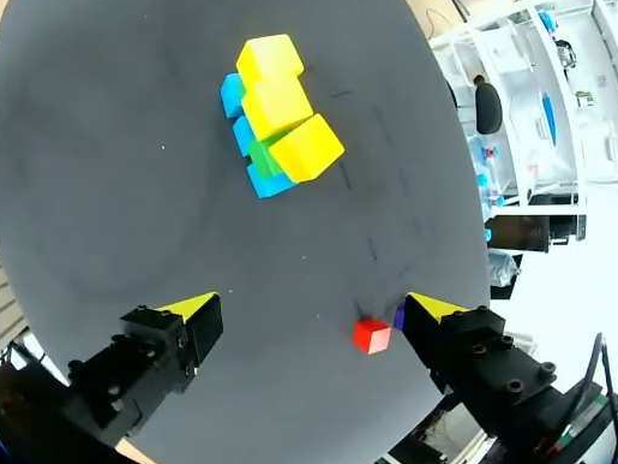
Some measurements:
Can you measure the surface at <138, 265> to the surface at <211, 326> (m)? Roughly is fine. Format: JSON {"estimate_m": 0.13}
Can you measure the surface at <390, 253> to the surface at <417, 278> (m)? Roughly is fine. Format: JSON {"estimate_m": 0.07}
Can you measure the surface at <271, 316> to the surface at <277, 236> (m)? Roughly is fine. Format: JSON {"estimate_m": 0.08}
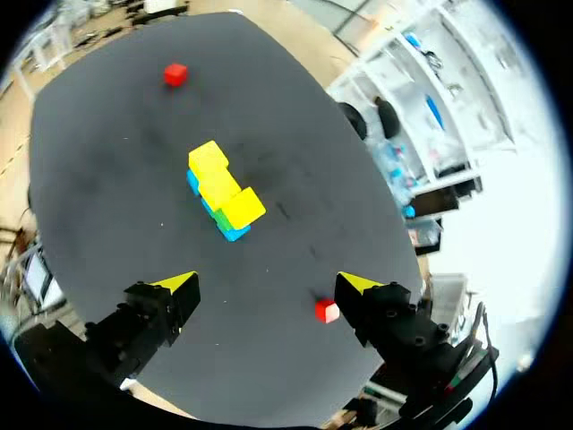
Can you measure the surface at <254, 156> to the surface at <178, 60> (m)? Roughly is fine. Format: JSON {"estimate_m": 0.28}
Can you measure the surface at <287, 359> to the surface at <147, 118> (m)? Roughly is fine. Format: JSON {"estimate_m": 0.47}
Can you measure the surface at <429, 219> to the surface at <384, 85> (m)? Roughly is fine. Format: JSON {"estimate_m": 1.37}
